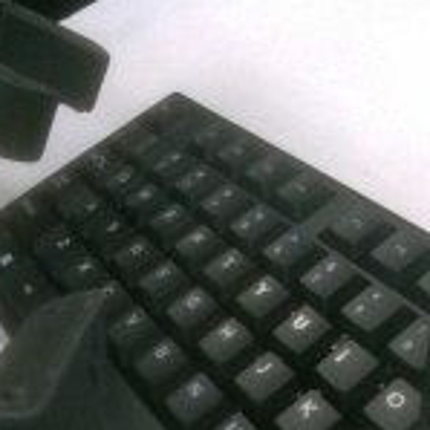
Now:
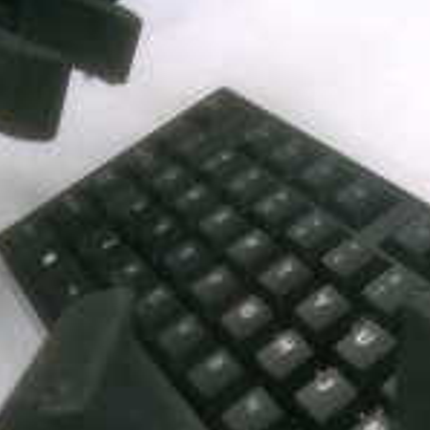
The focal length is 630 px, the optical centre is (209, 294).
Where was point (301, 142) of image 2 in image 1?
[246, 142]
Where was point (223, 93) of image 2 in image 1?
[175, 98]
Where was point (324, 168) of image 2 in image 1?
[268, 166]
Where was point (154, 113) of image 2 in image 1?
[111, 119]
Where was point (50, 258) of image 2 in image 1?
[7, 259]
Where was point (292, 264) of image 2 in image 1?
[235, 256]
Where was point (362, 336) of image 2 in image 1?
[298, 321]
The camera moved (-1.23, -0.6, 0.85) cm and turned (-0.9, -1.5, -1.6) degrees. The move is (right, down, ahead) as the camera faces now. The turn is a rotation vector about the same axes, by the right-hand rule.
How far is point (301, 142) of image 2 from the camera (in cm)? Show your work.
Match in image 1: (246, 142)
Lens distortion: small
Without the rotation = (246, 142) rotated by (0.9, 1.5, 1.6) degrees = (267, 133)
Shift in x = 267 - 301 = -34 px
Pixels from centre = 267 - 209 = 58 px
Depth = (focal length * move right - pixels from centre * move ahead) / shift = (630 * (-1.23) - 58 * 0.85) / (-34) = (-774.9 - 49.3) / (-34) = -824.2 / (-34) = 24.2 cm
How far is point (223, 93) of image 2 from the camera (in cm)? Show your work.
Match in image 1: (175, 98)
Lens distortion: small
Without the rotation = (175, 98) rotated by (0.9, 1.5, 1.6) degrees = (197, 87)
Shift in x = 197 - 223 = -26 px
Pixels from centre = 197 - 209 = -12 px
Depth = (focal length * move right - pixels from centre * move ahead) / shift = (630 * (-1.23) - (-12) * 0.85) / (-26) = (-774.9 - (-10.2)) / (-26) = -764.7 / (-26) = 29.4 cm
